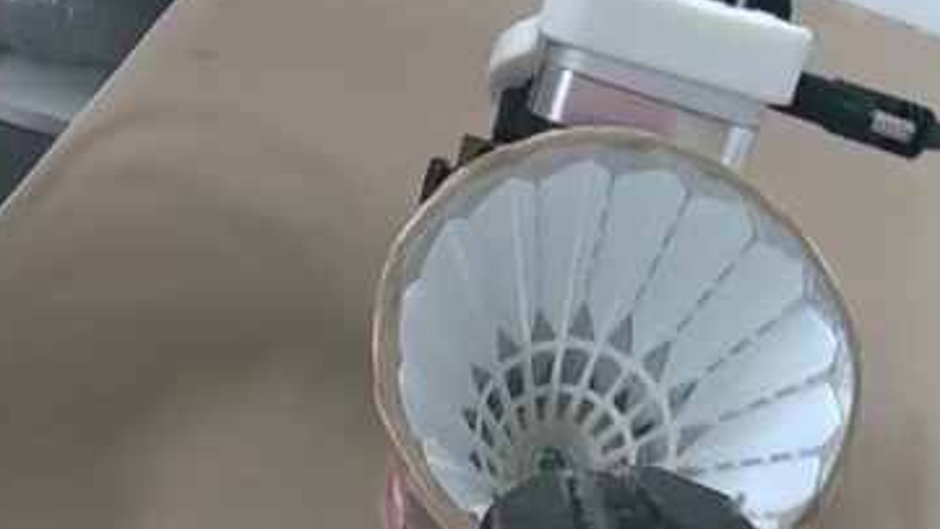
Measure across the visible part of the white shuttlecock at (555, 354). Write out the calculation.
True size ~ 7.3 cm
Endpoints: (375, 384), (846, 308)
Apparent size = sqrt((846 - 375)**2 + (384 - 308)**2) = 477 px
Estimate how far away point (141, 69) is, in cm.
36.8
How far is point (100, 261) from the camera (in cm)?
30.8
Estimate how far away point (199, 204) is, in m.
0.333
